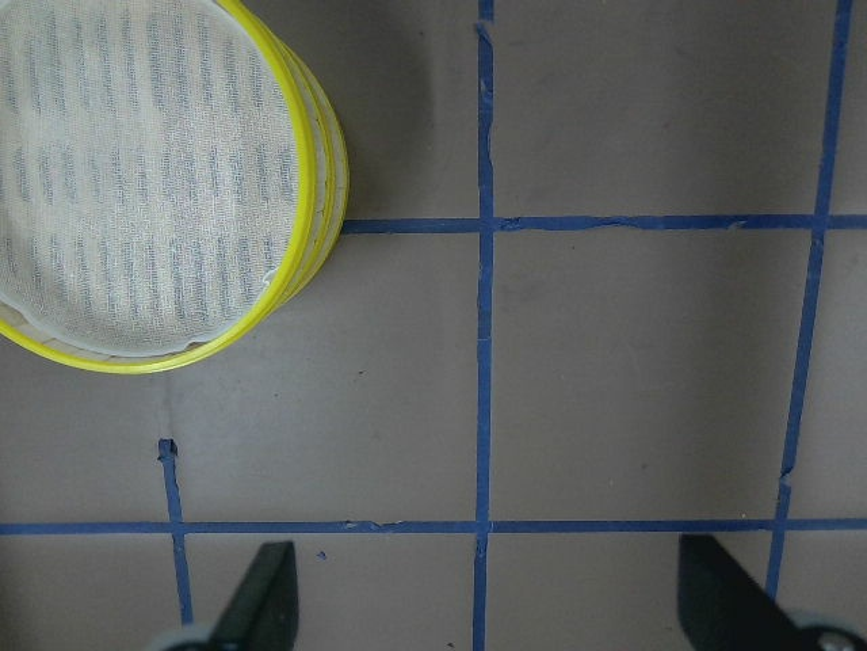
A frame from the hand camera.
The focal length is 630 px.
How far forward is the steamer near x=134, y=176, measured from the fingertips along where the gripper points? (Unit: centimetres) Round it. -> 21cm ahead.
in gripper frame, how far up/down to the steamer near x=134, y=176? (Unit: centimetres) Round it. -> Move the gripper 12cm up.
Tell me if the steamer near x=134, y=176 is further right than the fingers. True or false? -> False
